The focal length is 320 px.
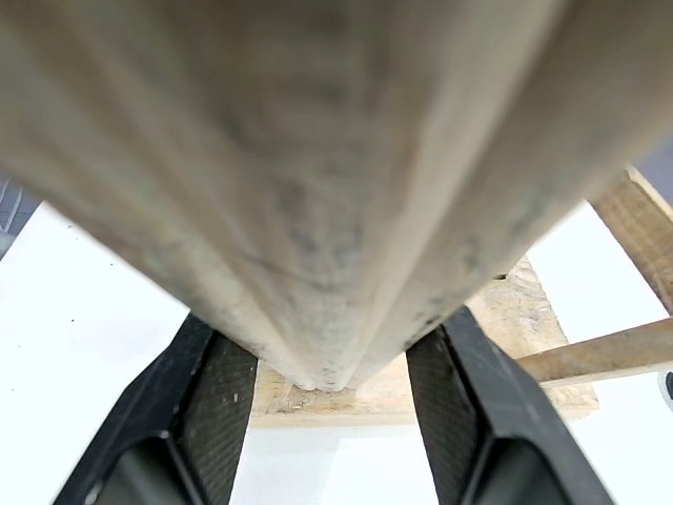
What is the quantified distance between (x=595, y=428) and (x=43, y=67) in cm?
30.5

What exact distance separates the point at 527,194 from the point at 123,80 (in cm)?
4.5

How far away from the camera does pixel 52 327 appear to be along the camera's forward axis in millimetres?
217

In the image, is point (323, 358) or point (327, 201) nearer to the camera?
point (327, 201)

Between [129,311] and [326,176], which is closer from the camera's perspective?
[326,176]

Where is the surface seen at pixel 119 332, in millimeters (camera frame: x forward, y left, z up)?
(221, 147, -41)

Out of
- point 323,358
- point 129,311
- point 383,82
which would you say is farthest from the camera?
point 129,311

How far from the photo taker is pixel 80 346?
21.2 cm

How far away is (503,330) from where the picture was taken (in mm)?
226

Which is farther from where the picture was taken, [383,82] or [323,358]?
[323,358]

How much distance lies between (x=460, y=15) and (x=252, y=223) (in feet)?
0.10

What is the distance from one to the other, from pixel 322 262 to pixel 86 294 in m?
0.26

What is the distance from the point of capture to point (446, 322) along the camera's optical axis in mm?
69

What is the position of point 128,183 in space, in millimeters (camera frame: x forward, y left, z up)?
(37, 23, 10)

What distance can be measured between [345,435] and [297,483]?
3.7 centimetres

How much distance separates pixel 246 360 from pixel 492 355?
0.06 metres

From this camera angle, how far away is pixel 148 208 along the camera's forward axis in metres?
0.04

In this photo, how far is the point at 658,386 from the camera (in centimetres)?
23.8

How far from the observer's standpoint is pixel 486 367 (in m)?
0.06

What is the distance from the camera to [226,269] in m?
0.05

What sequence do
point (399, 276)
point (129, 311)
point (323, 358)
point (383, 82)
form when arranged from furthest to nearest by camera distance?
point (129, 311) → point (323, 358) → point (399, 276) → point (383, 82)

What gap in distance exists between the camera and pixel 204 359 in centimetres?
6.3

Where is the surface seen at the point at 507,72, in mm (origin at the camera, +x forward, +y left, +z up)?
(29, -16, 18)
